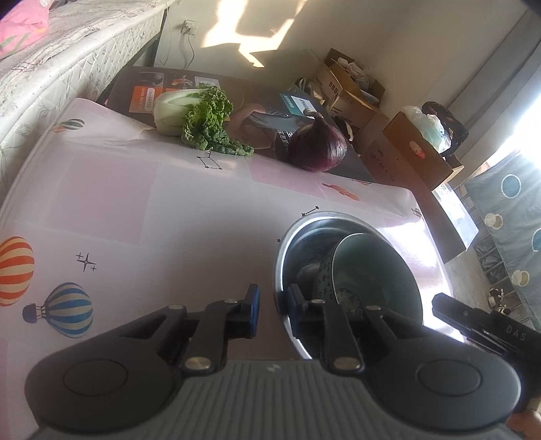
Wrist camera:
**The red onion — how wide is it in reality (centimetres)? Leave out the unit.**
9.2

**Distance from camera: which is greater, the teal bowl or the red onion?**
red onion

